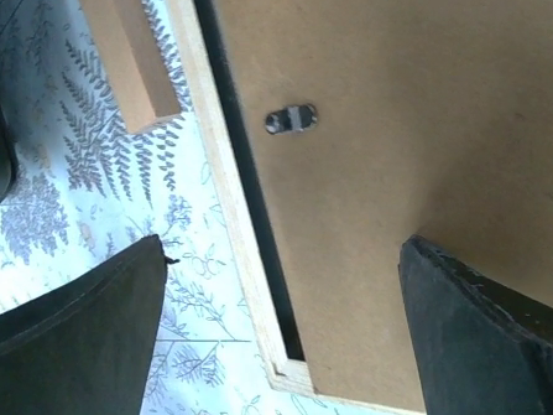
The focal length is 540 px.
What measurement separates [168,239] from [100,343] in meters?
0.173

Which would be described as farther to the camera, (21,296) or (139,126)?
(21,296)

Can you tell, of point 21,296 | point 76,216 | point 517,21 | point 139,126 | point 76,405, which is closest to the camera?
point 76,405

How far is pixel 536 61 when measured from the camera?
0.377 ft

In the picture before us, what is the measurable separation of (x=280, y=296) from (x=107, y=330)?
10.0 centimetres

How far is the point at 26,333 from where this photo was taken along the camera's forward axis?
8.1 cm

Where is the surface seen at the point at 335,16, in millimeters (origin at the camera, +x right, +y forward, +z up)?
(17, 146, 53)

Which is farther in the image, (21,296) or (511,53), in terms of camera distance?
(21,296)

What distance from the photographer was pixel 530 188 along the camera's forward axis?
124mm

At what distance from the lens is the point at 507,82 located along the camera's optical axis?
0.394 feet

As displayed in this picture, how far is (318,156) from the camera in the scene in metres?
0.164

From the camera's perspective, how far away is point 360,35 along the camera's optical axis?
0.467 ft

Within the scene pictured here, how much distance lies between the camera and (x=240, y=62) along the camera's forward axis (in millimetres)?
176

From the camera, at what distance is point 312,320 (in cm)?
18.6

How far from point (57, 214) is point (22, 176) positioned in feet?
0.149

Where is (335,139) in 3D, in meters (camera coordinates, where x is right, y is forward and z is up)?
(0.018, 0.158, 0.020)

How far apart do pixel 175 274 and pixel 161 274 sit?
0.441 feet

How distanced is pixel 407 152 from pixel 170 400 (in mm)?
237

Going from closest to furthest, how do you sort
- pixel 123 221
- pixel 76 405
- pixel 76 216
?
1. pixel 76 405
2. pixel 123 221
3. pixel 76 216

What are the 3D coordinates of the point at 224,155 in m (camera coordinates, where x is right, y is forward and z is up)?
(-0.019, 0.195, 0.019)

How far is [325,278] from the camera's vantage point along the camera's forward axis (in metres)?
0.176

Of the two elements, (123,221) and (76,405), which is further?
(123,221)

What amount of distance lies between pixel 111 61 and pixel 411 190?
153mm
